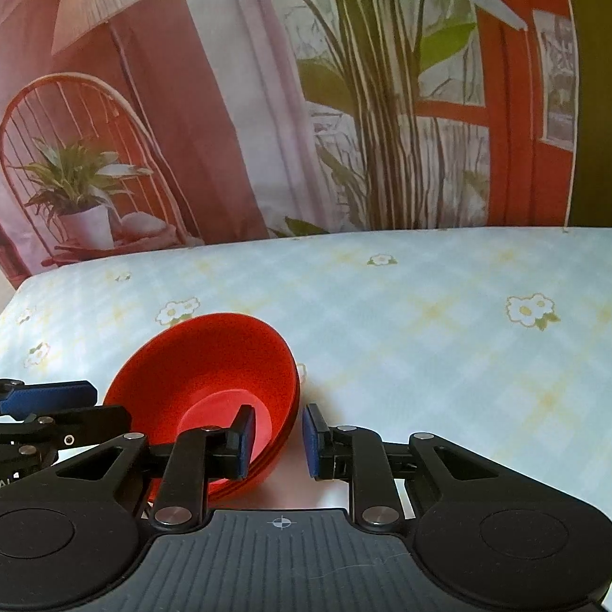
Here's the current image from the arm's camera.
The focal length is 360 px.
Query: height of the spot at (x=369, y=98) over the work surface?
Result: 12.8 cm
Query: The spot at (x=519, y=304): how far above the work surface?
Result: 0.0 cm
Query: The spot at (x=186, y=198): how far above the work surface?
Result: 3.4 cm
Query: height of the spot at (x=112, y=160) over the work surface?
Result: 12.7 cm
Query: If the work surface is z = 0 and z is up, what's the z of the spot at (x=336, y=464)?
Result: 9.3 cm
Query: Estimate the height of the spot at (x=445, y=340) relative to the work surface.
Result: 0.0 cm
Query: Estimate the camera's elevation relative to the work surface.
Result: 18.8 cm
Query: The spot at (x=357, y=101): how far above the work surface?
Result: 12.6 cm
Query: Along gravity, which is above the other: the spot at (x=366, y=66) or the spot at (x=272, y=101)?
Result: The spot at (x=366, y=66)
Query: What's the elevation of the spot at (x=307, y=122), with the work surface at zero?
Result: 10.9 cm
